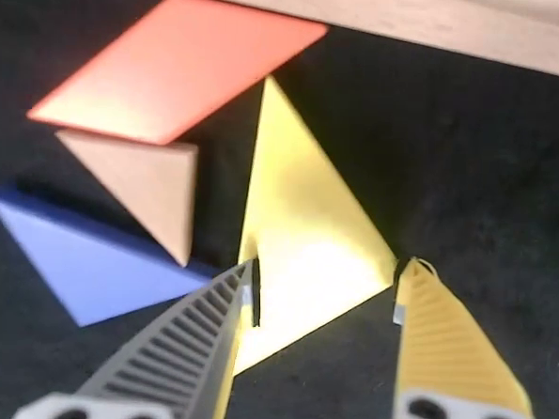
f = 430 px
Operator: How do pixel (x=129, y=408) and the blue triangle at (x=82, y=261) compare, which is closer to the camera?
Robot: For pixel (x=129, y=408) versus the blue triangle at (x=82, y=261), closer to the camera is pixel (x=129, y=408).
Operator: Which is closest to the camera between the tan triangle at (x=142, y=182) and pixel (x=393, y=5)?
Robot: Between pixel (x=393, y=5) and the tan triangle at (x=142, y=182), the nearer to the camera turns out to be pixel (x=393, y=5).
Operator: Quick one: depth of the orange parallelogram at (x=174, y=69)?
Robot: The z-distance from the camera to the orange parallelogram at (x=174, y=69) is 10.7 cm.
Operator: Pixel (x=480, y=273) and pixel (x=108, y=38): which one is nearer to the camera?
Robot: Of pixel (x=480, y=273) and pixel (x=108, y=38), nearest the camera position is pixel (x=108, y=38).
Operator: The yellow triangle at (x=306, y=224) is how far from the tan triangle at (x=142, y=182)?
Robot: The 3D distance between the tan triangle at (x=142, y=182) and the yellow triangle at (x=306, y=224) comes to 4.8 cm.
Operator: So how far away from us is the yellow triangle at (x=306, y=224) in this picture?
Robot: Along the camera's viewing axis, the yellow triangle at (x=306, y=224) is 12.3 cm out.
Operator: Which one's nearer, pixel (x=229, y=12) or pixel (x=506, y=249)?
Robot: Between pixel (x=229, y=12) and pixel (x=506, y=249), the one closer to the camera is pixel (x=229, y=12).
